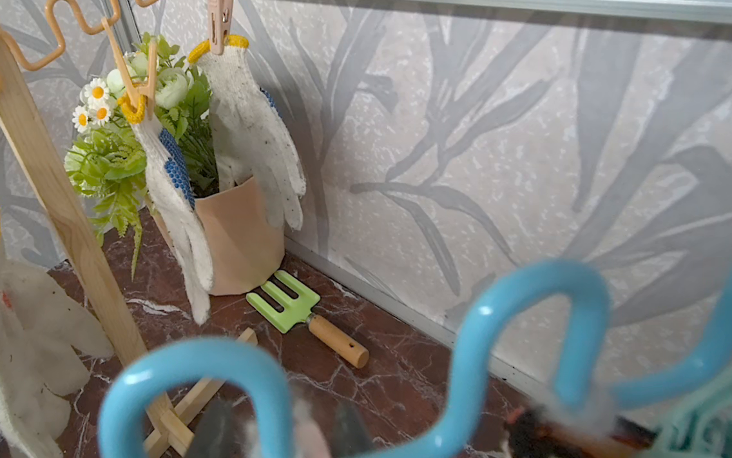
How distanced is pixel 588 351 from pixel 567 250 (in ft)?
1.21

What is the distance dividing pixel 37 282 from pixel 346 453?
323 mm

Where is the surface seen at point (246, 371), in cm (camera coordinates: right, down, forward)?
(-2.1, 2.2, 7.5)

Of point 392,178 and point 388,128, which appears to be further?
point 392,178

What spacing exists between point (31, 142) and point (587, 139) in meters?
0.41

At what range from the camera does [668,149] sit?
351mm

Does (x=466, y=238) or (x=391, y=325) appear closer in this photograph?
(x=466, y=238)

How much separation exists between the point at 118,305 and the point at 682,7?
1.411ft

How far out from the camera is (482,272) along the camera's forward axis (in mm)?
516

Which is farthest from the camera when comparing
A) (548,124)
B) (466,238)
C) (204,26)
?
(204,26)

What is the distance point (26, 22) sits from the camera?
0.54 meters

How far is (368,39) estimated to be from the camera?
0.43 meters

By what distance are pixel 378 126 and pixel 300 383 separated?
289 mm

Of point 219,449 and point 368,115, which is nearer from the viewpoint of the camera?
point 219,449

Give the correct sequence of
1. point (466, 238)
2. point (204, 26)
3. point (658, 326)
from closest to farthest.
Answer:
point (658, 326), point (466, 238), point (204, 26)

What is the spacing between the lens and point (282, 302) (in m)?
0.60

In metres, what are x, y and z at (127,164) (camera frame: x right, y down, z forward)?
(-0.243, -0.060, 0.402)

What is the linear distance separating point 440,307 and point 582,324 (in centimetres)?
49.7

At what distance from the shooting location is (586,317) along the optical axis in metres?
0.10

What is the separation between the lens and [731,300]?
0.450ft

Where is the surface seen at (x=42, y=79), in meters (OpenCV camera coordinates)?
(-0.516, -0.219, 0.588)

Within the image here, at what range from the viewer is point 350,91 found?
1.575ft

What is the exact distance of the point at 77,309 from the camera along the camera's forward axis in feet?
1.10
